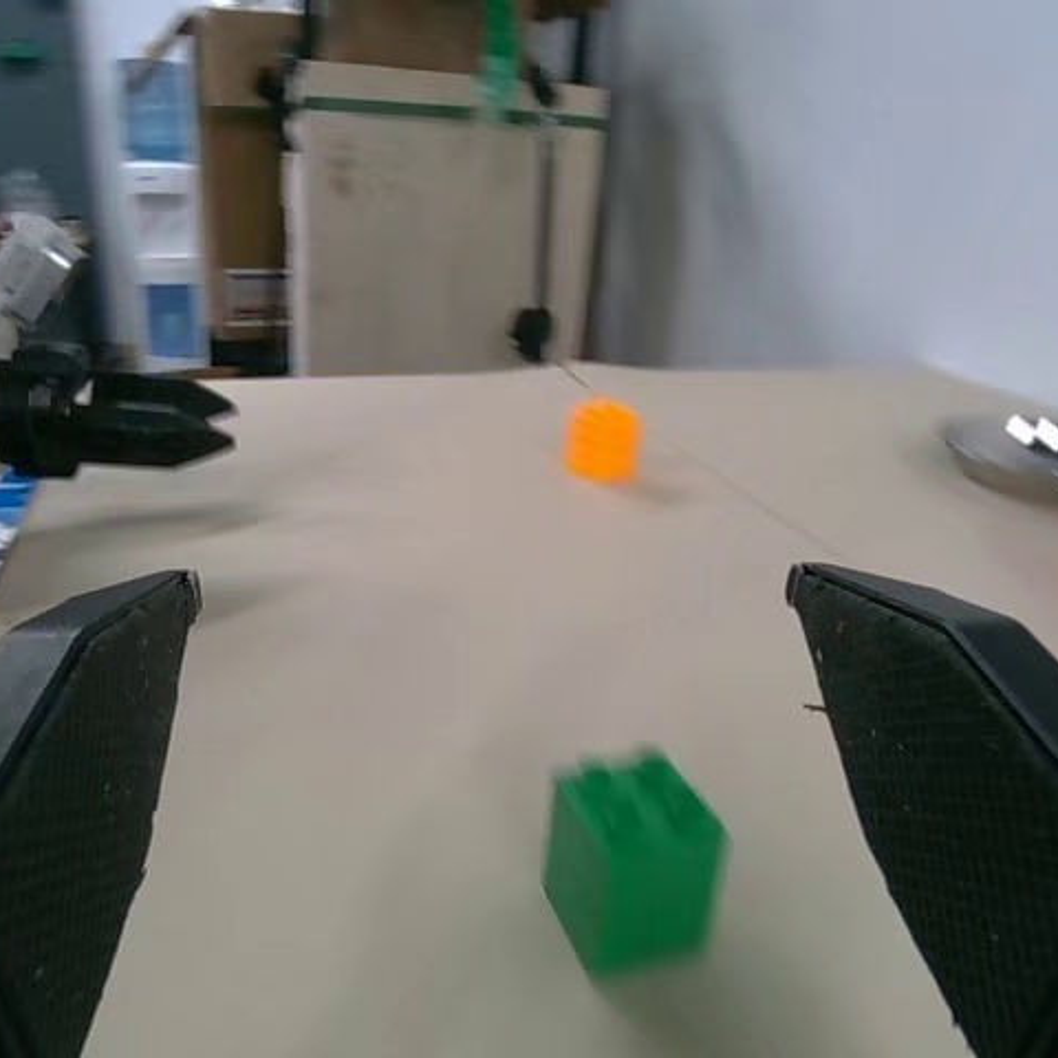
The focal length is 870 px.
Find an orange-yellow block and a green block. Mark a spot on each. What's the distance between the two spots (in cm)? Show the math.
Orange-yellow block: at (600, 437), depth ≈ 52.9 cm
Green block: at (638, 860), depth ≈ 20.2 cm
Offset in the image plane ≈ 14.1 cm
Depth offset = 52.9 - 20.2 = 32.7 cm
Total distance = √(offset in the image plane² + depth offset²) = √(14.1² + 32.7²) = 35.6 cm
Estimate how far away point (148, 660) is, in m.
0.088
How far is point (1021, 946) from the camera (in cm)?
6.4
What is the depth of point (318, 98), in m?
1.002
